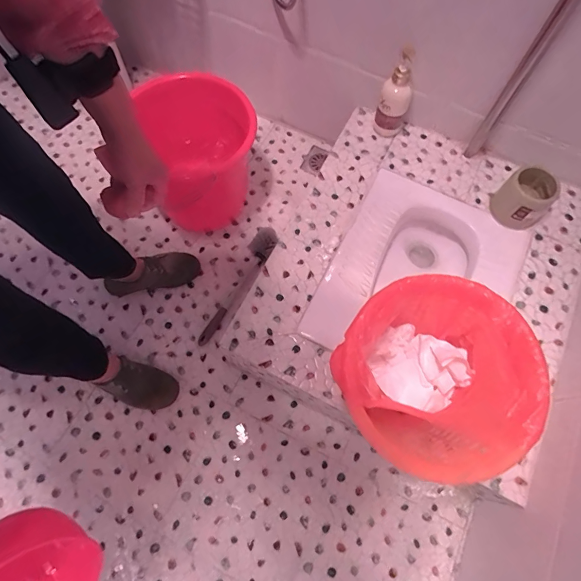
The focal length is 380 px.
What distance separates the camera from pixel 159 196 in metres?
0.52

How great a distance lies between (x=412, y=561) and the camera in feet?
2.72

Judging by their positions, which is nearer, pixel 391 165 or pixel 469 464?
pixel 469 464

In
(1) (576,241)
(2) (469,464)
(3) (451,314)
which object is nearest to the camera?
(2) (469,464)

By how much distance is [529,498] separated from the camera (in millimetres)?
745

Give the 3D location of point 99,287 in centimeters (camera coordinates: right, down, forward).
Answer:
(-52.1, -0.9, 104.3)

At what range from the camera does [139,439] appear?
90.5cm

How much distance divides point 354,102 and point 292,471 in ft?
3.16

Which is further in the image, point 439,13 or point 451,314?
point 439,13

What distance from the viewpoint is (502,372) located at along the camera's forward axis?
0.60 metres

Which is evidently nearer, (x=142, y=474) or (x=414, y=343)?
(x=414, y=343)

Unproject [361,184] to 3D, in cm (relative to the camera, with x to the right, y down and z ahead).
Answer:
(18.0, -27.0, 97.4)

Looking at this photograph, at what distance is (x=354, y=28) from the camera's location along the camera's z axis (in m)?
0.90

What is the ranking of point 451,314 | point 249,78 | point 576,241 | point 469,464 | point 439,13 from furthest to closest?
point 249,78 → point 576,241 → point 439,13 → point 451,314 → point 469,464

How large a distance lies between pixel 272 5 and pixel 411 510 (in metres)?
1.23

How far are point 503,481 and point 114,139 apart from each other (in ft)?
2.89

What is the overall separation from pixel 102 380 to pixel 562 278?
3.568 ft

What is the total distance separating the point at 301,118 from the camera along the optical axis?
1200mm

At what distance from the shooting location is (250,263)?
1.08 metres

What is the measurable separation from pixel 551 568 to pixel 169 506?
75.0 cm

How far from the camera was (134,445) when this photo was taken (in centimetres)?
89.9

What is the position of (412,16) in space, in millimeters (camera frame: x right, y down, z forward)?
(267, -600, 837)

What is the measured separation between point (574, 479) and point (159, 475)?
838mm
